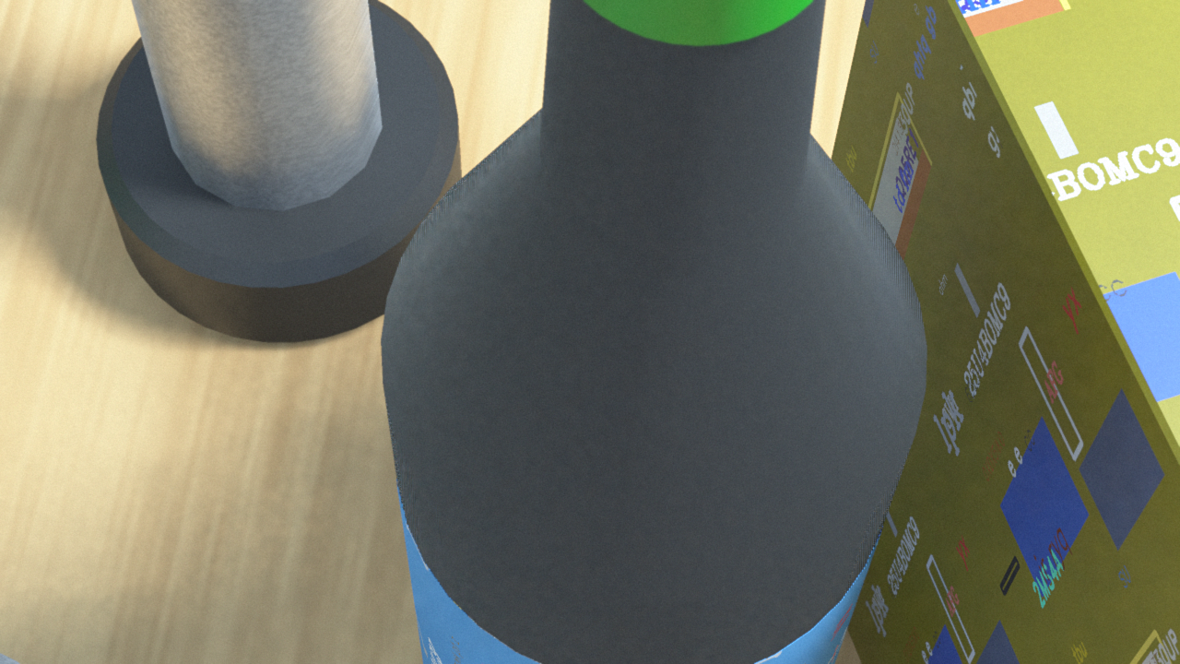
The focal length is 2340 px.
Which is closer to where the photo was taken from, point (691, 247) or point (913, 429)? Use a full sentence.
Measured from the camera, the closer of point (691, 247) and point (913, 429) is point (691, 247).
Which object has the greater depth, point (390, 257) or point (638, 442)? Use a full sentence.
In terms of distance to the camera, between point (390, 257) and point (638, 442) the larger belongs to point (390, 257).
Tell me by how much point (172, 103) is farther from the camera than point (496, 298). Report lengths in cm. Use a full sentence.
From the viewpoint, point (172, 103) is farther than point (496, 298) by approximately 19.0 centimetres.
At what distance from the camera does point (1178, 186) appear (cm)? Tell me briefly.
The distance from the camera to point (1178, 186) is 31.7 centimetres.
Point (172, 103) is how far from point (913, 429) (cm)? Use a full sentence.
The vector from point (913, 429) to point (172, 103) has a length of 21.5 centimetres.
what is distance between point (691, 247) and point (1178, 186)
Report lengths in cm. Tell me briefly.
The distance separating point (691, 247) and point (1178, 186) is roughly 8.5 centimetres.
